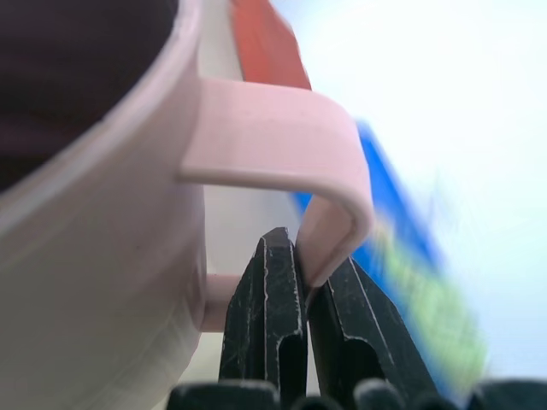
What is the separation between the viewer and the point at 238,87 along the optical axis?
0.202 feet

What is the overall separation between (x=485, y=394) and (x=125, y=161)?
0.064 metres

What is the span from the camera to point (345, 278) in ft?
0.226

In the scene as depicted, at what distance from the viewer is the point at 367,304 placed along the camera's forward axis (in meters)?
0.064

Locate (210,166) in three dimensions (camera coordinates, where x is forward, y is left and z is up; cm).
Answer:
(5.4, 0.9, 0.6)

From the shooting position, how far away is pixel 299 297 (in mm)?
65

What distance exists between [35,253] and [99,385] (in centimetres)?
4.4

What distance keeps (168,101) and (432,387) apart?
0.205 feet

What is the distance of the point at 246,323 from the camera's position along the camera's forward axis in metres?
0.061

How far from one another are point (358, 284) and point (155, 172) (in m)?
0.044

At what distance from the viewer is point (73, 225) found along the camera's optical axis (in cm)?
5.0

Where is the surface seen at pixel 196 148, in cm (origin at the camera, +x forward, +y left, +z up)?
(5.5, 1.2, 0.9)

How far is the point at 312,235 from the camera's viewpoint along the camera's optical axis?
7.0 centimetres

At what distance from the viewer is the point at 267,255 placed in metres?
0.076

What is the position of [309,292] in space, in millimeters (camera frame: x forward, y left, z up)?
(71, -9, -18)

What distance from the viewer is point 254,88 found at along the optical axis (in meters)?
0.062

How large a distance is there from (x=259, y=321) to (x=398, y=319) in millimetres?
26

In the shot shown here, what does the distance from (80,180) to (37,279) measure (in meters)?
0.018
